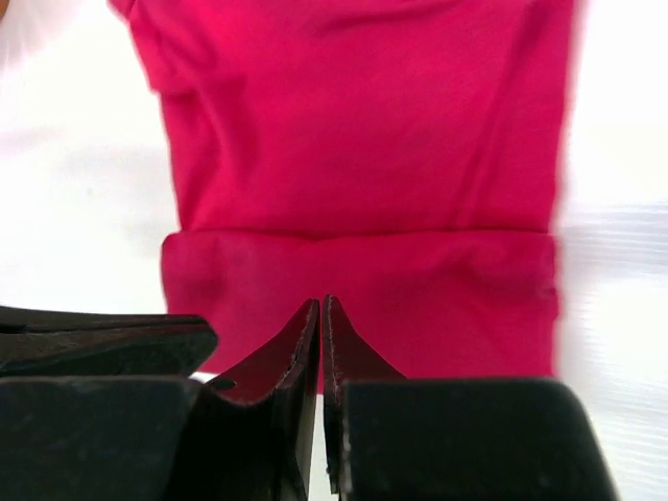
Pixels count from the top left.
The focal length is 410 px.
In this image, is the spot at pixel (77, 267) over 20 cm away from the camera?
Yes.
How far is the spot at pixel (424, 210) located from the spot at pixel (77, 267)? Reply in plain English.
29.3 cm or so.
Could you estimate how far the spot at pixel (170, 19) is from the camera? Reply in plain English.
It's roughly 23.4 cm from the lens.
please estimate depth for the spot at pixel (424, 210)
Reply in plain English.
It's roughly 20.1 cm from the lens.
Of the spot at pixel (157, 334) and the spot at pixel (418, 188), which has the smaller depth? Reply in plain English.
That's the spot at pixel (157, 334).
Compute the norm of the vector from the spot at pixel (418, 188) to the spot at pixel (157, 334). Reply in plain English.
Estimated: 13.1 cm.
Compute the depth of the spot at pixel (543, 368) in camera coordinates. Reply in plain English.
Maybe 19.1 cm.
How far off is the spot at pixel (574, 349) from whoever took this picture? Reply in plain English.
I'd estimate 19.3 cm.
